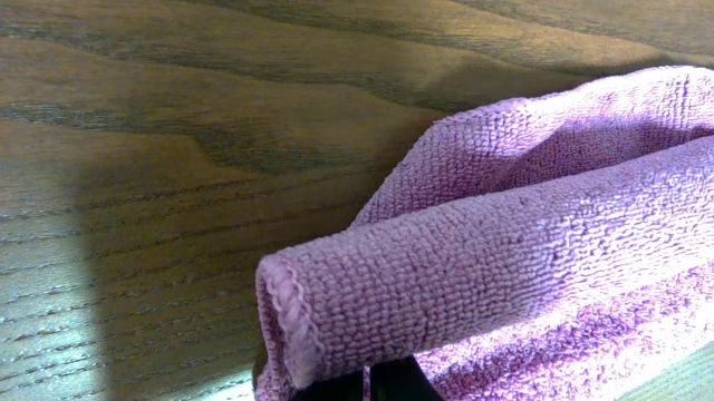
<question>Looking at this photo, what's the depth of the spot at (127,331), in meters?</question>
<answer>It's roughly 0.080 meters from the lens.</answer>
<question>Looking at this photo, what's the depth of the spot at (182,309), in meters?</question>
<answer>It's roughly 0.084 meters from the lens.</answer>
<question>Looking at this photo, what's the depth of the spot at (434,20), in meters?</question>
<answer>It's roughly 0.098 meters from the lens.</answer>
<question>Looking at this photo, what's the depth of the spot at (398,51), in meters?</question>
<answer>It's roughly 0.095 meters from the lens.</answer>
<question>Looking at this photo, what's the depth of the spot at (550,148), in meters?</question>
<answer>It's roughly 0.109 meters from the lens.</answer>
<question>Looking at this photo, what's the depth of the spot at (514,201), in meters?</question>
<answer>It's roughly 0.080 meters from the lens.</answer>
